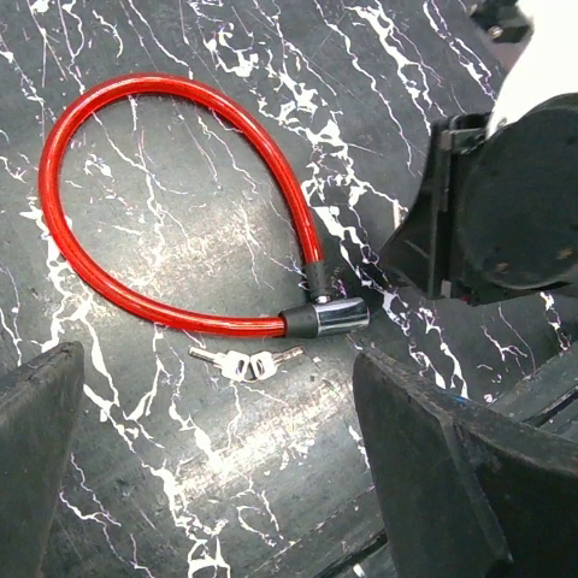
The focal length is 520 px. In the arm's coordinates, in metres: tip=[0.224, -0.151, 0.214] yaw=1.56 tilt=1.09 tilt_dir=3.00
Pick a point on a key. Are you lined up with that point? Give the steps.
Key: pixel (231, 361)
Going straight down, the gripper lands at: (148, 378)
Offset right in the picture ≈ 0.055 m
Offset up in the picture ≈ 0.012 m
Picture right, in the arm's axes = (cos(yaw), sin(yaw)) = (cos(1.56), sin(1.56)) = (0.011, 1.000)
Picture up, in the arm's axes = (-sin(yaw), cos(yaw)) = (-1.000, 0.011)
Move = offset right × picture right + offset up × picture up = 0.055 × (0.011, 1.000) + 0.012 × (-1.000, 0.011) = (-0.011, 0.055) m
New position = tip + move = (0.224, -0.151) + (-0.011, 0.055) = (0.213, -0.096) m
Distance to move = √((-0.011)² + 0.055²) = 0.056 m
Lined up (within 0.02 m)? 0.056 ≥ 0.02, so no
